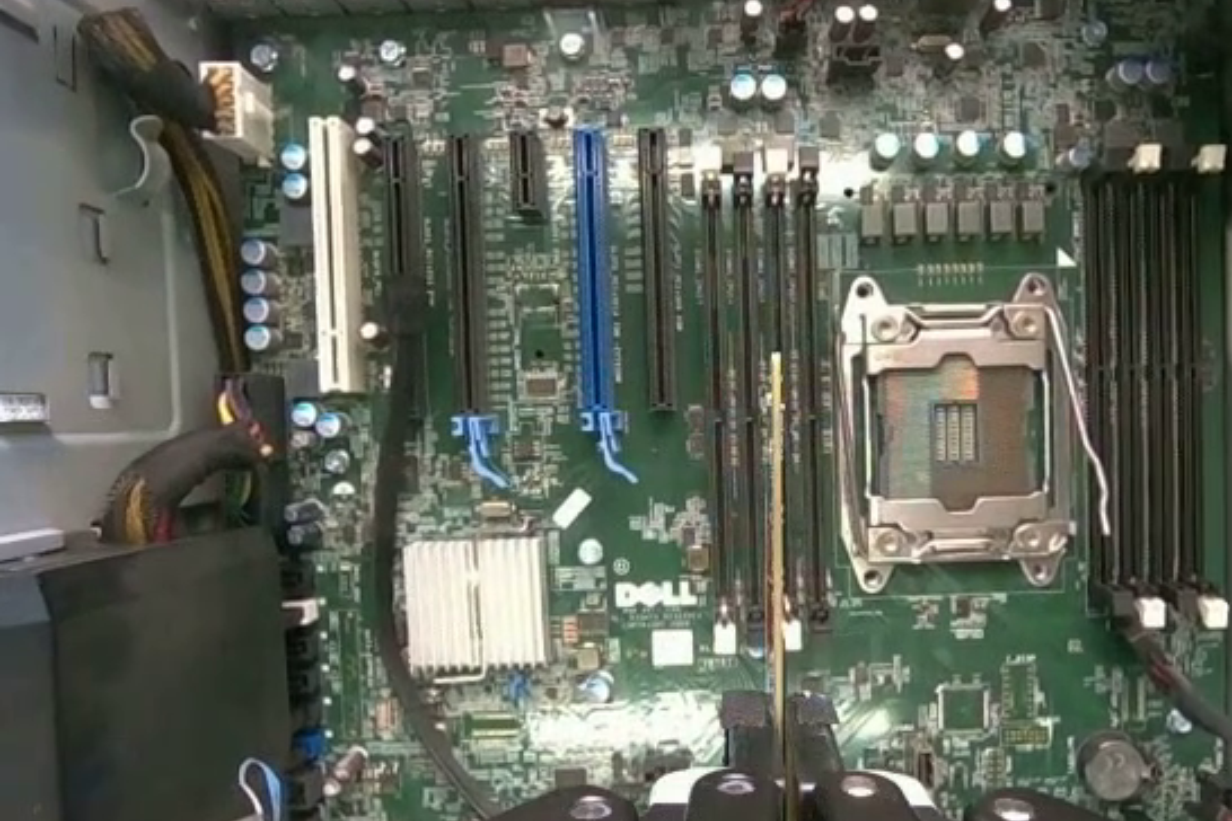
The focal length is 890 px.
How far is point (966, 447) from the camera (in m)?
0.290
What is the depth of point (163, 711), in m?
0.210
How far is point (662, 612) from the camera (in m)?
0.294
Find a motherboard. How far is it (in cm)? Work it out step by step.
Pixel: (885, 231)
Opposite edges: (291, 415), (1220, 383)
Apparent size = √((1220 − 291)² + (415 − 383)²) = 930 px
Physical size ≈ 30.2 cm
Distance from the camera = focal length × physical size / apparent size = 890 × 30.2 / 930 = 28.9 cm
